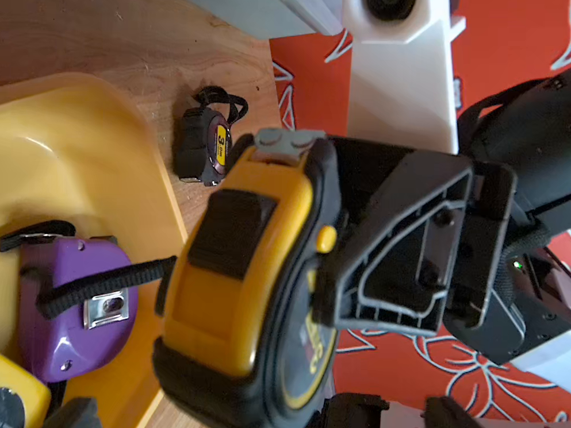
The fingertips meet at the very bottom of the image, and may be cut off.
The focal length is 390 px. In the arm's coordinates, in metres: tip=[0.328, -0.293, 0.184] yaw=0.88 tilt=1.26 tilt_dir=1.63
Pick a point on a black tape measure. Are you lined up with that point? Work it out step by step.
Black tape measure: pixel (202, 155)
Where the gripper would land if lowered vertically: (253, 416)
Error right in the picture ≈ 0.177 m (as if seen from straight overhead; perspective puts the point's pixel left of the landing spot)
Error up in the picture ≈ 0.140 m
Picture right, in the arm's axes = (cos(yaw), sin(yaw)) = (cos(0.88), sin(0.88)) = (0.637, 0.771)
Picture up, in the arm's axes = (-sin(yaw), cos(yaw)) = (-0.771, 0.637)
Move = error right × picture right + error up × picture up = 0.177 × (0.637, 0.771) + 0.140 × (-0.771, 0.637) = (0.005, 0.226) m
New position = tip + move = (0.328, -0.293) + (0.005, 0.226) = (0.333, -0.067) m
Distance to move = √(0.005² + 0.226²) = 0.226 m
Lined up (within 0.02 m)? 0.226 ≥ 0.02, so no
